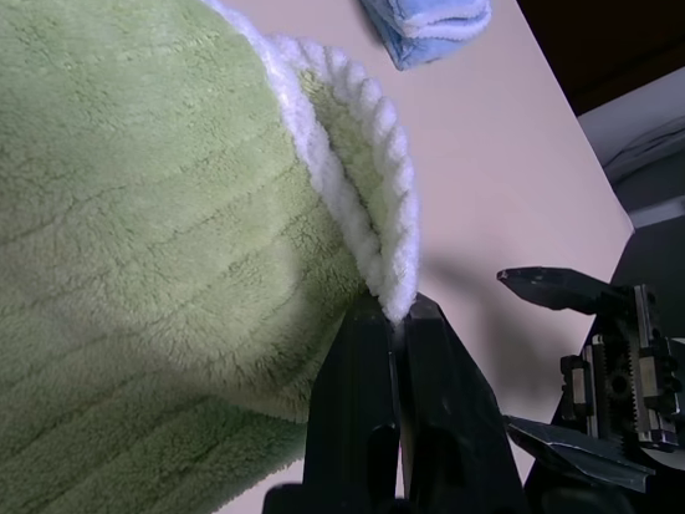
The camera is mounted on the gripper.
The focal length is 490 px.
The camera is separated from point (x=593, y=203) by 51.7cm.
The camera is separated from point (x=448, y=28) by 34.2cm.
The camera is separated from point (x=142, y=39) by 17.5cm.
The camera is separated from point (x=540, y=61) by 53.0cm.
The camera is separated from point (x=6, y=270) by 14.9cm.
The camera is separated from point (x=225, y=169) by 17.5cm.
